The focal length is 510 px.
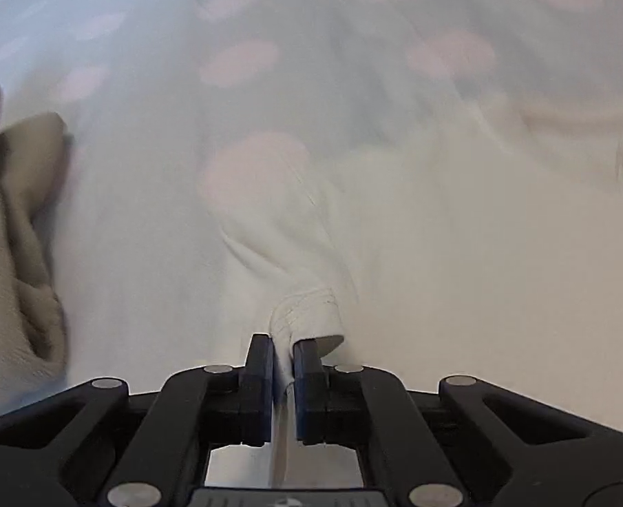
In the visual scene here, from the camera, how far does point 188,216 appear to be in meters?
0.296

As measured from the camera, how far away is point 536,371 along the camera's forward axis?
0.654 ft

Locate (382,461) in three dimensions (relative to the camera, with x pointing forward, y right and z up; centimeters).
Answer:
(7.2, 1.1, -3.2)

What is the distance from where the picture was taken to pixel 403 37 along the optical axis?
0.389m

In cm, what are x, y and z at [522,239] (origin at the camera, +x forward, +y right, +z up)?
(24.2, 10.7, 0.6)

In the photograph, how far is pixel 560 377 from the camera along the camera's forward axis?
19.5cm

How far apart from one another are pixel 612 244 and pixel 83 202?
0.328 metres

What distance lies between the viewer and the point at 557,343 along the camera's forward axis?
205 millimetres

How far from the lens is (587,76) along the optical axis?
1.048ft

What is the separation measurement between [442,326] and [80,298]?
0.644 feet

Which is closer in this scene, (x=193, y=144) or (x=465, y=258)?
(x=465, y=258)

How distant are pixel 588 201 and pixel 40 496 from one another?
10.86 inches

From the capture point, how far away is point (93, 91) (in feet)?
1.404

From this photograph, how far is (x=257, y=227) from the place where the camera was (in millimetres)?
280

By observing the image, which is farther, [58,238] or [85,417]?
[58,238]

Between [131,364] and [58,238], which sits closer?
[131,364]

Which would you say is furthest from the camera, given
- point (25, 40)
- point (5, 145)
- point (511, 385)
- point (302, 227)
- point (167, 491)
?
point (25, 40)

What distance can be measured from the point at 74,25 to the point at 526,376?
64.7 centimetres

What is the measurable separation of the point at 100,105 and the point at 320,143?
218 millimetres

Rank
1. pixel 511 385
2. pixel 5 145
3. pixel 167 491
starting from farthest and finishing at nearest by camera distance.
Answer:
pixel 5 145, pixel 511 385, pixel 167 491

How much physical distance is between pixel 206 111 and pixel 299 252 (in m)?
0.164

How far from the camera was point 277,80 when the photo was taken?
0.374 m

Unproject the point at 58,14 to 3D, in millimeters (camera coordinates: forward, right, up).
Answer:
(619, -371, 347)
